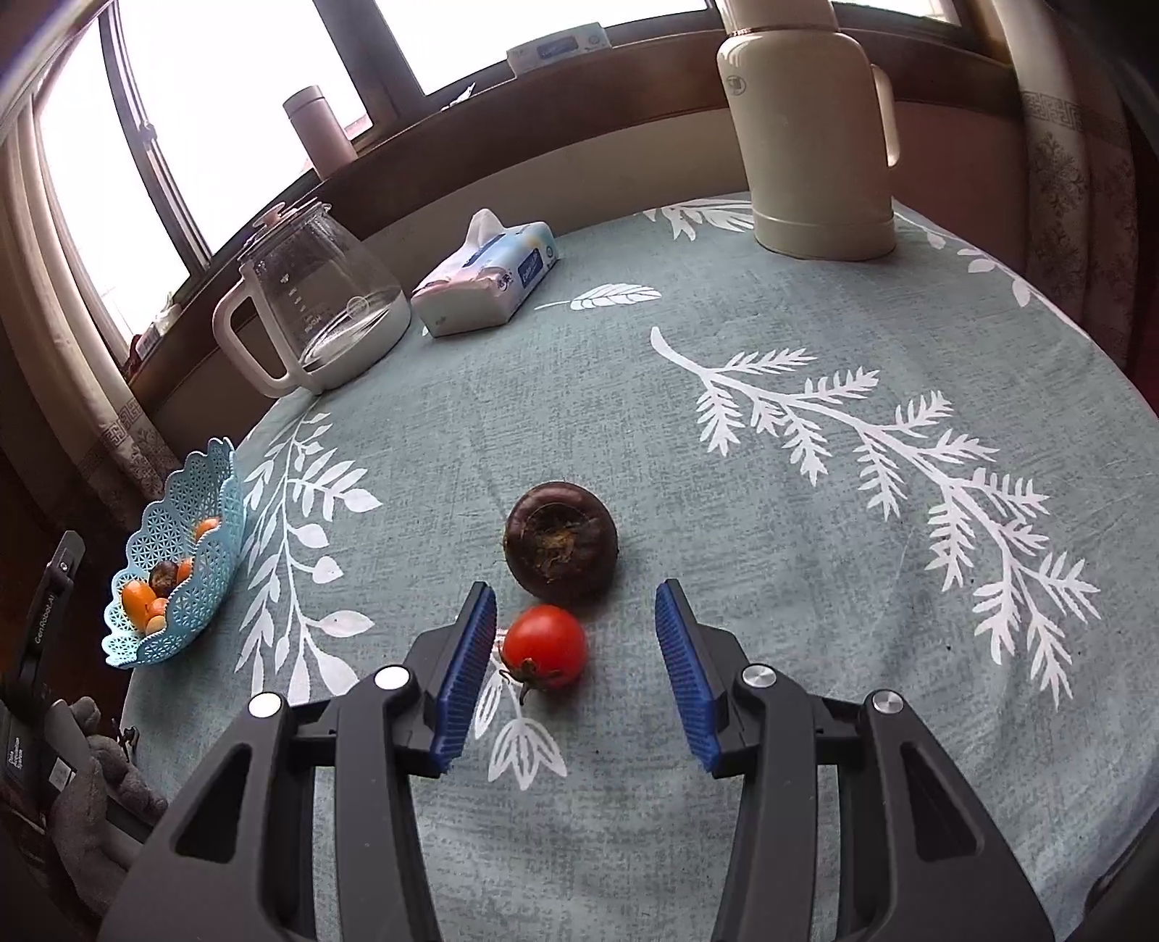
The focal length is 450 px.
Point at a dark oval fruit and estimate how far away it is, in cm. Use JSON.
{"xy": [561, 544], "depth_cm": 15.3}
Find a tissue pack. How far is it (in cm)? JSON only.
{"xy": [480, 285], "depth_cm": 32.6}
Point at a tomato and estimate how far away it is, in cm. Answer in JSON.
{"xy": [545, 645], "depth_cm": 12.9}
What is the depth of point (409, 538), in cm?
21.4
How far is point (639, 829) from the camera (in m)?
0.10
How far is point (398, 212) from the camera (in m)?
0.50
